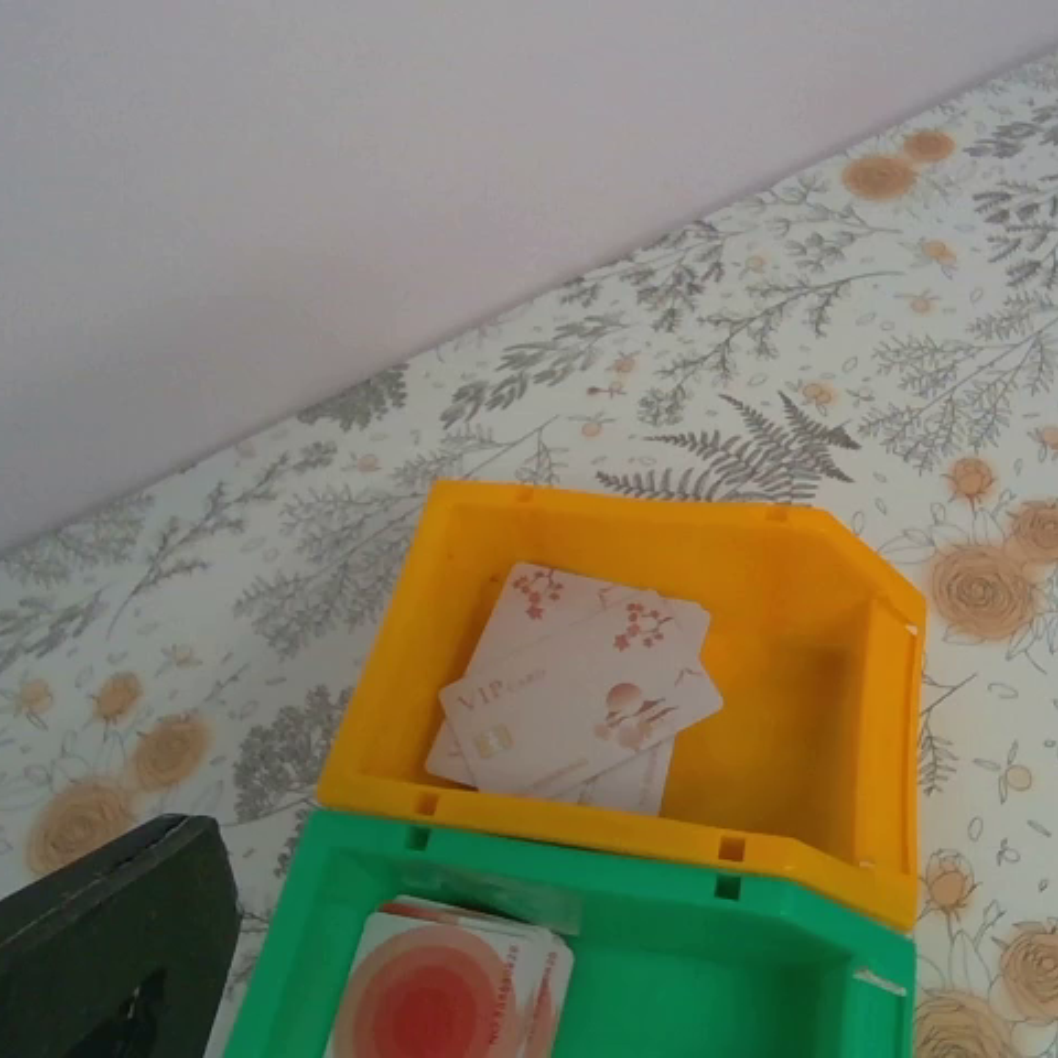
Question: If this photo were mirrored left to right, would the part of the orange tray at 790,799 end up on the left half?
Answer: yes

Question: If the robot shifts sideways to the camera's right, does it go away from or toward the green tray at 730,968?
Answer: toward

